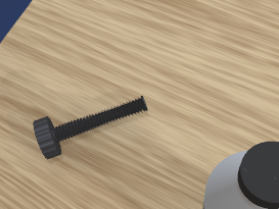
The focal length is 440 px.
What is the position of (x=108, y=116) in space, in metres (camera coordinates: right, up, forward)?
(-0.028, -0.011, 0.403)

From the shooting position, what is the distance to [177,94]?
0.43 m

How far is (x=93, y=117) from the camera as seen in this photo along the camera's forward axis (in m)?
0.40

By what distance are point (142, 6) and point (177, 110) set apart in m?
0.13

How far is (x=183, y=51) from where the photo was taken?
452 millimetres

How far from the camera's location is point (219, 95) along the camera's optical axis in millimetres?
427

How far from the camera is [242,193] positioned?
0.23 m

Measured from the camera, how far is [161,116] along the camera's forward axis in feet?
1.39

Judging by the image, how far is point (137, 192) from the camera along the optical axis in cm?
39.4

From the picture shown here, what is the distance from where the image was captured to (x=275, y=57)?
1.437ft

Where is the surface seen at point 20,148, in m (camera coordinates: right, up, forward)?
(-0.117, -0.043, 0.424)
